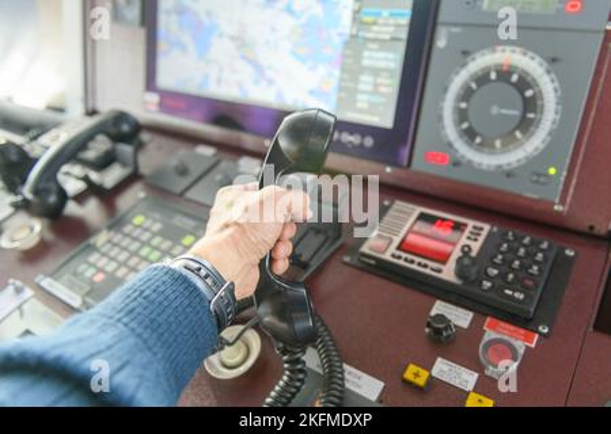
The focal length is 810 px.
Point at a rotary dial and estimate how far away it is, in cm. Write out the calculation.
Location: (501, 107)
Endpoints: (466, 162), (537, 54)
Apparent size = √((537 − 466)² + (162 − 54)²) = 129 px
Real size ≈ 13.8 cm
Distance = focal length × real size / apparent size = 810 × 13.8 / 129 = 86.7 cm
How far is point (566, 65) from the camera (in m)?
0.835
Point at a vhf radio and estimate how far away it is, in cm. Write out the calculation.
Location: (463, 257)
Endpoints: (375, 232), (546, 278)
Apparent size = √((546 − 375)² + (278 − 232)²) = 177 px
Real size ≈ 18.0 cm
Distance = focal length × real size / apparent size = 810 × 18.0 / 177 = 82.4 cm
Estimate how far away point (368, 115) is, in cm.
94.9
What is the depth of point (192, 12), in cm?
106.0
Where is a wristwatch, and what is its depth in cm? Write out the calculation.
Location: (209, 288)
Endpoints: (185, 257), (234, 318)
Apparent size = √((234 − 185)² + (318 − 257)²) = 78 px
Real size ≈ 6.6 cm
Distance = focal length × real size / apparent size = 810 × 6.6 / 78 = 68.5 cm
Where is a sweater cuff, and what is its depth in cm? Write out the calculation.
Location: (166, 320)
Endpoints: (132, 282), (201, 362)
Apparent size = √((201 − 132)² + (362 − 282)²) = 106 px
Real size ≈ 8.4 cm
Distance = focal length × real size / apparent size = 810 × 8.4 / 106 = 64.2 cm
